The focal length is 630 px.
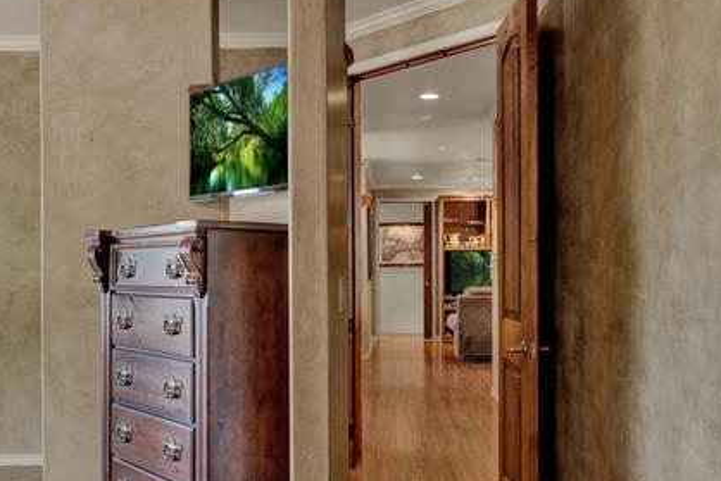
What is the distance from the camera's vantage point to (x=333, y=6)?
221cm

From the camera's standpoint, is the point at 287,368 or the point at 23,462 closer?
the point at 287,368

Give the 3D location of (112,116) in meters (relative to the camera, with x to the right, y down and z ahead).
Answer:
(-1.27, -0.63, 3.35)

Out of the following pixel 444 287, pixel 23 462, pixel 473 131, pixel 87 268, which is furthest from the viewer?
pixel 444 287

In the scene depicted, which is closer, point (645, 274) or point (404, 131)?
point (645, 274)

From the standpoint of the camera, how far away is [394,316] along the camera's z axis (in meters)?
11.8

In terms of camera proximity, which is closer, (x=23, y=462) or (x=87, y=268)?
(x=87, y=268)

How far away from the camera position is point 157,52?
3.38 meters

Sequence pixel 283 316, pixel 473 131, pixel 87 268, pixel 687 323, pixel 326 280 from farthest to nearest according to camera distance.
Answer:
pixel 473 131
pixel 87 268
pixel 283 316
pixel 326 280
pixel 687 323

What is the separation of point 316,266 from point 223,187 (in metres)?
1.61

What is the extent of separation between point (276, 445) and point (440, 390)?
4.28m

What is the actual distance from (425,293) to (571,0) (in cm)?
930

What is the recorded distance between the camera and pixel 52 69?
3378 mm

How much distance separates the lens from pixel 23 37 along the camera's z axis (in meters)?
4.32

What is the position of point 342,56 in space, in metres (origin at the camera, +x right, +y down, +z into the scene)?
(-0.07, -0.71, 2.51)

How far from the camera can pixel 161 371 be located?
248cm

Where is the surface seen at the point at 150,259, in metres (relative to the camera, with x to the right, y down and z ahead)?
(-0.83, 0.08, 2.55)

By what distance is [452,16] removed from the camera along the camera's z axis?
3636 millimetres

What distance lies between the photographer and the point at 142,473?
2.56 m

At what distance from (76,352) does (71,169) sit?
94 cm

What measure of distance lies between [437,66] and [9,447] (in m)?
4.07

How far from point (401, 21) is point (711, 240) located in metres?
2.85

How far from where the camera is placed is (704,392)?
144cm
